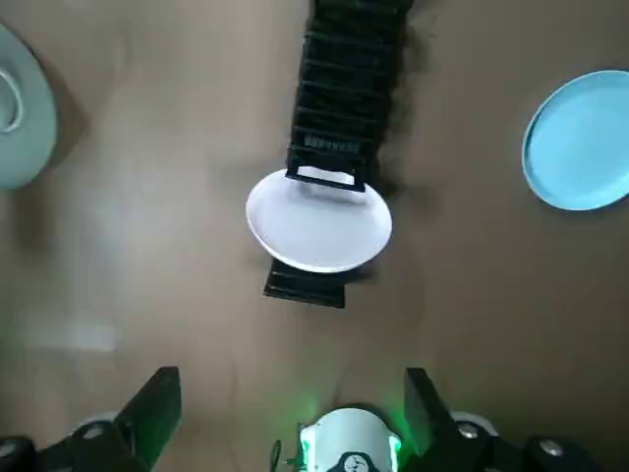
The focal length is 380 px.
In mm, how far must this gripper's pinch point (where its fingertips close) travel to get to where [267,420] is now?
649

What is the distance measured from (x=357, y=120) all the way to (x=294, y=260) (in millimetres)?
208

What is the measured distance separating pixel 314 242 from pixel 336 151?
5.23 inches

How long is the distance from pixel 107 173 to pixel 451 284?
56.4 centimetres

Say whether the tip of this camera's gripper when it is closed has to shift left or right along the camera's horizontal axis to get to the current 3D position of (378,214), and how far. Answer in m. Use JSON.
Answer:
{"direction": "right", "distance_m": 0.092}

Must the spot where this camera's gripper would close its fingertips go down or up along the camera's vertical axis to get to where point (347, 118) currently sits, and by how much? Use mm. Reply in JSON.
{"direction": "up", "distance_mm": 211}

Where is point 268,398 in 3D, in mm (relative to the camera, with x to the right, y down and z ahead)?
(-88, 301, 709)

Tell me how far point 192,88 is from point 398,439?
0.70 meters

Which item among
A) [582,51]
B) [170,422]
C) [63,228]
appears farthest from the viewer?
[63,228]

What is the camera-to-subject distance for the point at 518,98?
0.51 meters

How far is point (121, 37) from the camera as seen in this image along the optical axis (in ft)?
1.67

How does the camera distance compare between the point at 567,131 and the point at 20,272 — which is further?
the point at 20,272

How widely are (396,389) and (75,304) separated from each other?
58.8 cm

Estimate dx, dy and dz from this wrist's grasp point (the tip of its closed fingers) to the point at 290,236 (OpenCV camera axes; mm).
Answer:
(-23, -56, 317)

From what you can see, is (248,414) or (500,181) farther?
(248,414)

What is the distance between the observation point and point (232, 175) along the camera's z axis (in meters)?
0.57

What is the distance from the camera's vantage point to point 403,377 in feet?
2.23

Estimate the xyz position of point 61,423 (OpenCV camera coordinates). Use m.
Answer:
(-0.507, 0.370, 0.752)

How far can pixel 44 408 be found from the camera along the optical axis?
740mm

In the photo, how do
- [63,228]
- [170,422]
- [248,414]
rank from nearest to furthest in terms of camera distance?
[170,422] → [63,228] → [248,414]

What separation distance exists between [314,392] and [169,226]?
393 millimetres

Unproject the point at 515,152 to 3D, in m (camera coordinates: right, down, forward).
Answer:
(0.283, -0.120, 0.536)

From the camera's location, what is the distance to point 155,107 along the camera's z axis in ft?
1.76

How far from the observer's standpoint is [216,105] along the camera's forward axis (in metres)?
0.53

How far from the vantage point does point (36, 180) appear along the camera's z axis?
22.90 inches

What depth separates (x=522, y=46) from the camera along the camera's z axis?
1.610 feet

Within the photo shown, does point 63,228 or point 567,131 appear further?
point 63,228
